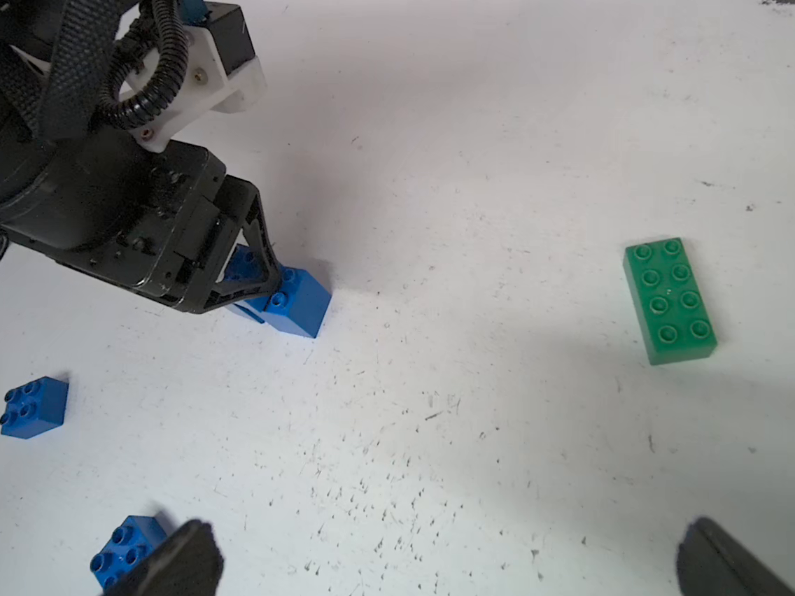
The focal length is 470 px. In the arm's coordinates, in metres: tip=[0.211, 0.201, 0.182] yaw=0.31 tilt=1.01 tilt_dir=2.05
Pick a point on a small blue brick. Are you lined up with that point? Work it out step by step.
Small blue brick: pixel (33, 403)
Where the gripper would land, going straight down: (539, 560)
Offset right in the image ≈ -0.346 m
Offset up in the image ≈ 0.088 m
Image right, in the arm's axes = (cos(yaw), sin(yaw)) = (cos(0.31), sin(0.31)) = (0.952, 0.305)
Image up, in the arm's axes = (-sin(yaw), cos(yaw)) = (-0.305, 0.952)
Move = offset right × image right + offset up × image up = -0.346 × (0.952, 0.305) + 0.088 × (-0.305, 0.952) = (-0.356, -0.022) m
Goal = tip + move = (0.211, 0.201) + (-0.356, -0.022) = (-0.145, 0.179) m
Length of the move = √((-0.356)² + (-0.022)²) = 0.357 m
Lined up (within 0.02 m)? 0.357 ≥ 0.02, so no
